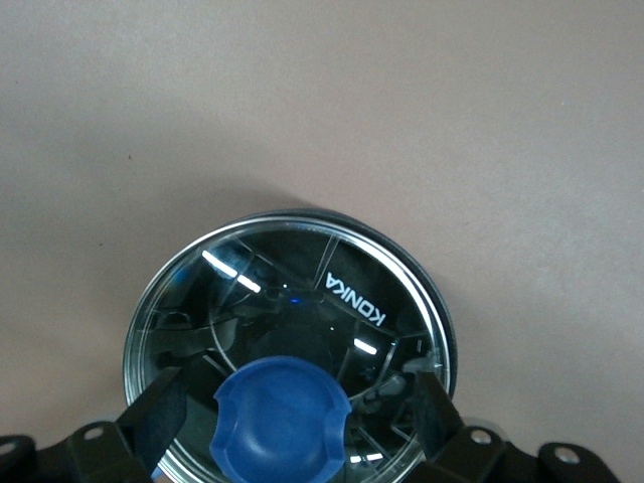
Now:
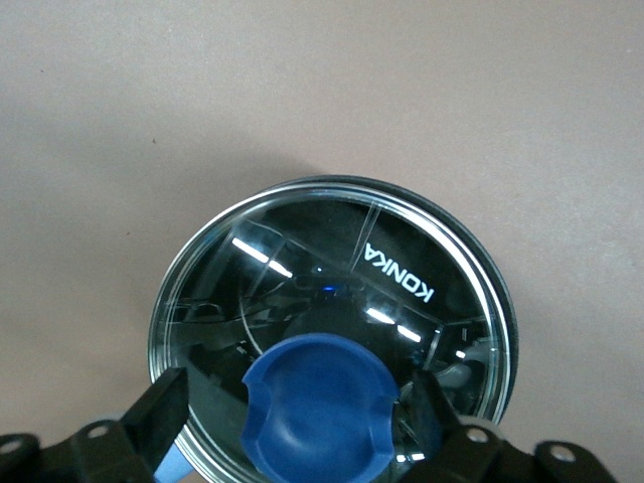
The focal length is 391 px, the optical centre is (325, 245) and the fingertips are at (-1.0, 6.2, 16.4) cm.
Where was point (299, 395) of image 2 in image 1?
[265, 409]
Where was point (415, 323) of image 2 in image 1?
[371, 337]
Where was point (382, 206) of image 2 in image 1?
[343, 238]
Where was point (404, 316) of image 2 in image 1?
[361, 330]
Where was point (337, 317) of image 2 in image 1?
[301, 331]
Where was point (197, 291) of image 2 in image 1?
[168, 300]
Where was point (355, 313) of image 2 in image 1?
[318, 325]
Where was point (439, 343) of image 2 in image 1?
[394, 355]
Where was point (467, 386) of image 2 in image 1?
[402, 395]
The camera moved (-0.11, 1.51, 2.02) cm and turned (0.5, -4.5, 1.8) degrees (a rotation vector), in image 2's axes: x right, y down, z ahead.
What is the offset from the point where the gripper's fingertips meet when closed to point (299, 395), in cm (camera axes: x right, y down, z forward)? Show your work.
In image 1: (265, 409)
Lens distortion: small
With the camera's turn undone = (265, 409) rotated by (-0.5, 4.5, -1.8) degrees = (301, 413)
Disparity in y = 413 - 395 = 18 px
Pixels from centre = 413 - 245 = 168 px
Depth = (focal length * move down - pixels from centre * move ahead) / disparity = (391 * 1.51 - 168 * 2.02) / 18 = (590.41 - 339.36) / 18 = 251.05 / 18 = 13.9 cm
Right of the camera = (x - centre x) * depth / focal length = (299 - 325) * 13.9 / 391 = -0.9 cm
Down from the camera = (y - centre y) * depth / focal length = (395 - 245) * 13.9 / 391 = 5.3 cm
From the fingertips = (right, down, depth) - fingertips = (-0.9, 5.3, 13.9) - (-1.0, 6.2, 16.4) = (0.1, -0.9, -2.5) cm
Would closing now pinch that exact spot? maybe
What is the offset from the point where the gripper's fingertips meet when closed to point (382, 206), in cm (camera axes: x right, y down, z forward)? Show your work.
In image 1: (343, 238)
Lens distortion: small
With the camera's turn undone = (343, 238) rotated by (-0.5, 4.5, -1.8) degrees = (374, 240)
Disparity in y = 240 - 206 = 34 px
Pixels from centre = 240 - 245 = -5 px
Depth = (focal length * move down - pixels from centre * move ahead) / disparity = (391 * 1.51 - (-5) * 2.02) / 34 = (590.41 - (-10.1)) / 34 = 600.51 / 34 = 17.7 cm
Right of the camera = (x - centre x) * depth / focal length = (382 - 325) * 17.7 / 391 = 2.6 cm
Down from the camera = (y - centre y) * depth / focal length = (206 - 245) * 17.7 / 391 = -1.8 cm
From the fingertips = (right, down, depth) - fingertips = (2.6, -1.8, 17.7) - (-1.0, 6.2, 16.4) = (3.6, -8.0, 1.3) cm
Would closing now pinch that exact spot? no
